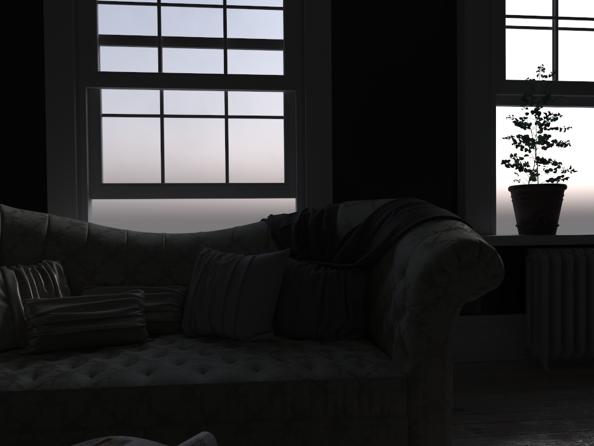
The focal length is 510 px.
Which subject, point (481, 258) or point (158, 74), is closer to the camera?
point (481, 258)

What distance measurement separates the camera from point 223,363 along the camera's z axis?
6.79ft

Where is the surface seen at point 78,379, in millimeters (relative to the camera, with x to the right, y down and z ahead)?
(-816, 546, 1922)

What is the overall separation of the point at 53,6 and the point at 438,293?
9.72 feet

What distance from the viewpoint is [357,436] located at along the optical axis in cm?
195

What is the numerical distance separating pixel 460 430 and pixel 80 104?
9.64 feet

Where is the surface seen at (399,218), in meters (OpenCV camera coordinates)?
(0.49, -0.07, 2.45)

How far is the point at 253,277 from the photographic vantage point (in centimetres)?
250

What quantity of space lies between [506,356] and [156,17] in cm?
338

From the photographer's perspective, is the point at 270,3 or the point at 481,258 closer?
the point at 481,258

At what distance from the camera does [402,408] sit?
197cm

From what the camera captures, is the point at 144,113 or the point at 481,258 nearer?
the point at 481,258

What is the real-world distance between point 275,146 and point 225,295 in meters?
1.40

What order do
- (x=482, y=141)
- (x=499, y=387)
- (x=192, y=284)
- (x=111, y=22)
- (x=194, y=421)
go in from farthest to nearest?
1. (x=482, y=141)
2. (x=111, y=22)
3. (x=499, y=387)
4. (x=192, y=284)
5. (x=194, y=421)

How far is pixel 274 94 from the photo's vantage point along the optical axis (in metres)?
3.52

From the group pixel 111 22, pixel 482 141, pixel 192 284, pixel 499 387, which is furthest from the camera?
pixel 482 141

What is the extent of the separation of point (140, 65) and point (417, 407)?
8.86 feet

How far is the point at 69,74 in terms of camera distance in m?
3.27

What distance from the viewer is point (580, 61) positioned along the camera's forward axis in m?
3.70

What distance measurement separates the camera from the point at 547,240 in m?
3.47

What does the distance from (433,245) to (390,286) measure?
0.36m

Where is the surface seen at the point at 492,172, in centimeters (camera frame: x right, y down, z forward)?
(138, -42, 361)

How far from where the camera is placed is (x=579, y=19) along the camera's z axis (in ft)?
12.1
